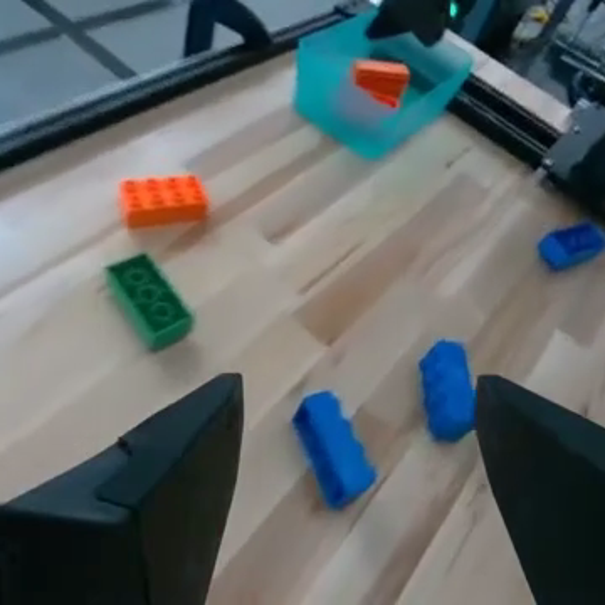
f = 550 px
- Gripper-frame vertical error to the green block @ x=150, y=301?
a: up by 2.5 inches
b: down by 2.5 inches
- b
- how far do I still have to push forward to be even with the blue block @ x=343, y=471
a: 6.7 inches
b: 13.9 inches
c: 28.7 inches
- a
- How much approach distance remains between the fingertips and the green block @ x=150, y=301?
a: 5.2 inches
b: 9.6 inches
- b
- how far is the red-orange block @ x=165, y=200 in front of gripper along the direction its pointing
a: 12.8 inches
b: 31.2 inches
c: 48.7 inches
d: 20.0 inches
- a
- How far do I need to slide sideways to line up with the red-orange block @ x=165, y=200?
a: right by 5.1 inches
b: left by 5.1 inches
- b
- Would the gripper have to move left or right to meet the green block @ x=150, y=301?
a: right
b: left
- b
